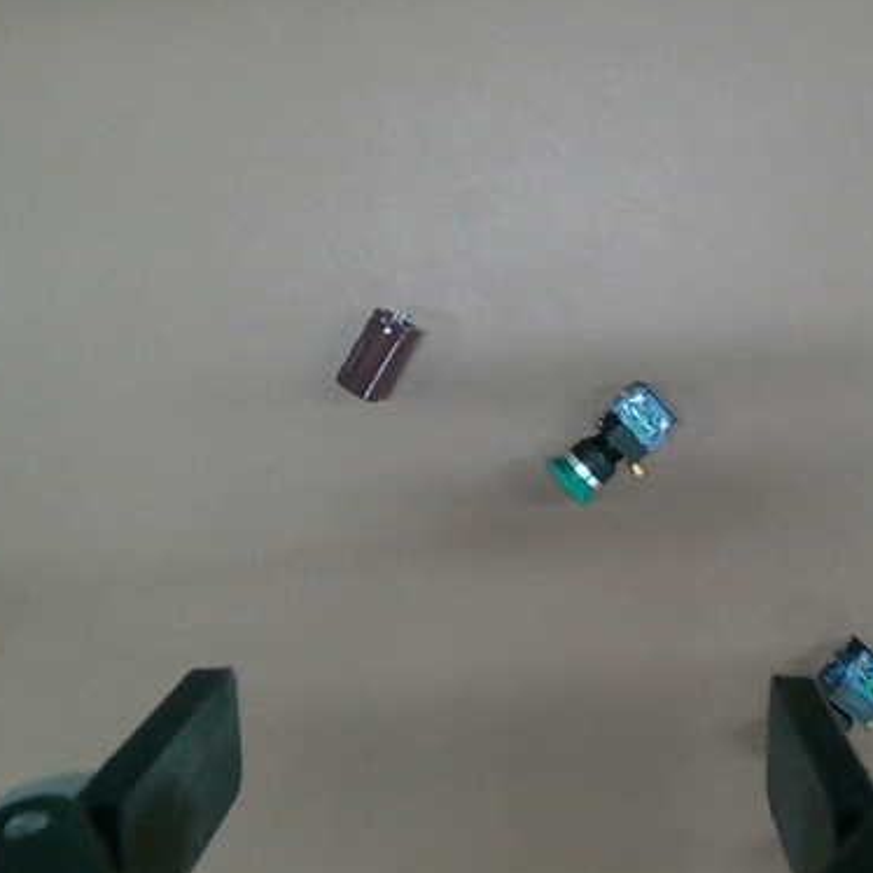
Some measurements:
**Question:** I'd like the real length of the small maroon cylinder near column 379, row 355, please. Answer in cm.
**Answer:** 5.6 centimeters

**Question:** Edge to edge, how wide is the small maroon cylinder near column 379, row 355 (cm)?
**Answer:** 3.5 centimeters

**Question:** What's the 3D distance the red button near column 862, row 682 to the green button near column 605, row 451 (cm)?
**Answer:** 21.5 centimeters

